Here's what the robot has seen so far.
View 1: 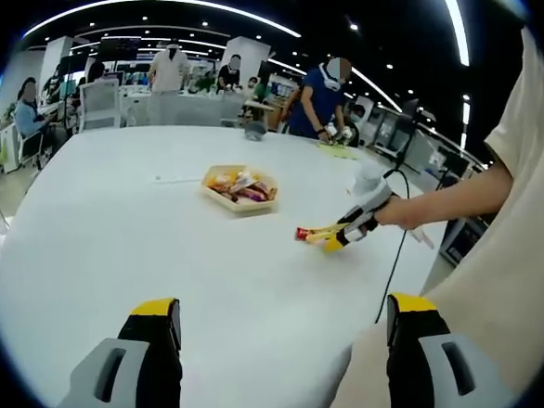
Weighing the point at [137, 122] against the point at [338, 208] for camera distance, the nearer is the point at [338, 208].
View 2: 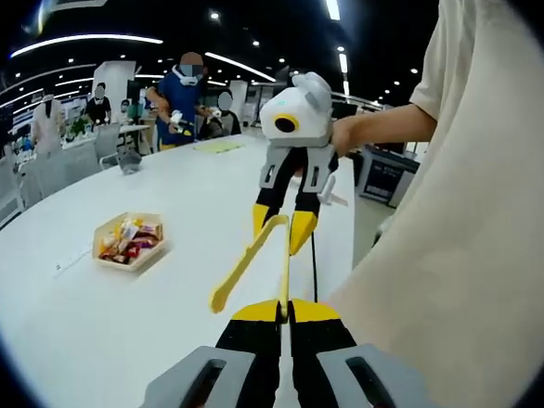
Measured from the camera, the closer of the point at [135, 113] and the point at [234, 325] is the point at [234, 325].
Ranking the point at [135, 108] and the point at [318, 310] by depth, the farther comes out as the point at [135, 108].
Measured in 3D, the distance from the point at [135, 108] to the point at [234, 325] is 4.26 metres.
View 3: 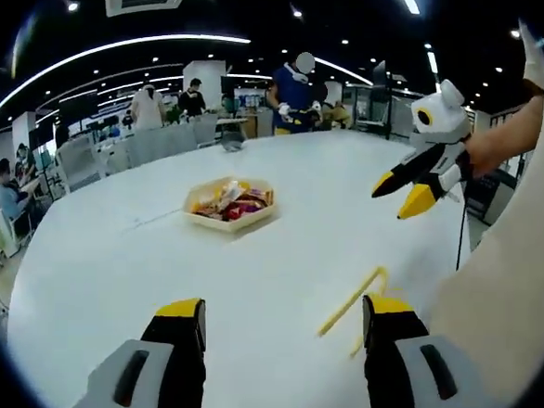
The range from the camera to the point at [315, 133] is 1.51 metres.
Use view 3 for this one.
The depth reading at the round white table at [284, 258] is 0.29 metres.
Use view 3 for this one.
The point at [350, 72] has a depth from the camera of 4.63 metres.
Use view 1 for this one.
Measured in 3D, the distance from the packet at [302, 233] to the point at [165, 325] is 0.37 metres.
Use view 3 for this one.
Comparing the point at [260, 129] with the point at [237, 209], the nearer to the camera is the point at [237, 209].
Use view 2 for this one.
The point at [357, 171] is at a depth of 3.15 metres.
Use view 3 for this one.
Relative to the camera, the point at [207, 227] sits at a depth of 0.36 metres.
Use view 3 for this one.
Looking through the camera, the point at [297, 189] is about 0.51 metres away.
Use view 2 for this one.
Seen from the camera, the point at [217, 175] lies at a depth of 0.83 metres.
